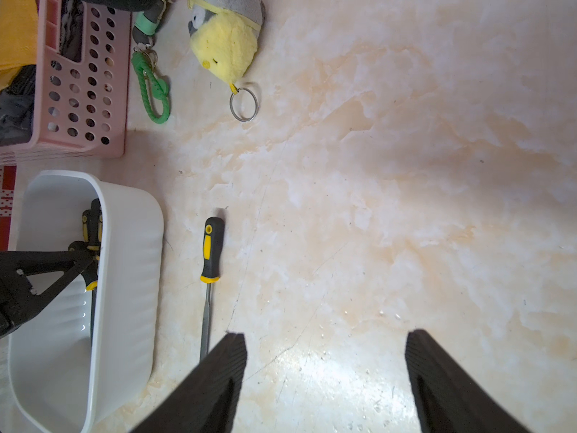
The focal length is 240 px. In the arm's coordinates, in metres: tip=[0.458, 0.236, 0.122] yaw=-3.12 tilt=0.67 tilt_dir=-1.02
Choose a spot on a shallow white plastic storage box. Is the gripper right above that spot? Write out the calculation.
Shallow white plastic storage box: at (73, 379)
Where the gripper would land: (372, 295)
Error right in the image ≈ -0.355 m
Error up in the image ≈ -0.119 m
Image right, in the arm's axes = (cos(yaw), sin(yaw)) = (cos(-3.12), sin(-3.12)) = (-1.000, -0.022)
Image up, in the arm's axes = (-sin(yaw), cos(yaw)) = (0.022, -1.000)
Move = error right × image right + error up × image up = -0.355 × (-1.000, -0.022) + (-0.119) × (0.022, -1.000) = (0.352, 0.127) m
Goal = tip + move = (0.458, 0.236) + (0.352, 0.127) = (0.810, 0.363) m
Distance to move = √(0.352² + 0.127²) = 0.374 m
Lined up (within 0.02 m)? 0.374 ≥ 0.02, so no
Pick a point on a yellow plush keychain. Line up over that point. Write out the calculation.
Yellow plush keychain: at (225, 24)
Where the gripper would land: (372, 295)
Error right in the image ≈ -0.109 m
Error up in the image ≈ 0.205 m
Image right, in the arm's axes = (cos(yaw), sin(yaw)) = (cos(-3.12), sin(-3.12)) = (-1.000, -0.022)
Image up, in the arm's axes = (-sin(yaw), cos(yaw)) = (0.022, -1.000)
Move = error right × image right + error up × image up = -0.109 × (-1.000, -0.022) + 0.205 × (0.022, -1.000) = (0.114, -0.203) m
Goal = tip + move = (0.458, 0.236) + (0.114, -0.203) = (0.572, 0.033) m
Distance to move = √(0.114² + (-0.203)²) = 0.233 m
Lined up before the move (within 0.02 m)? 0.233 ≥ 0.02, so no
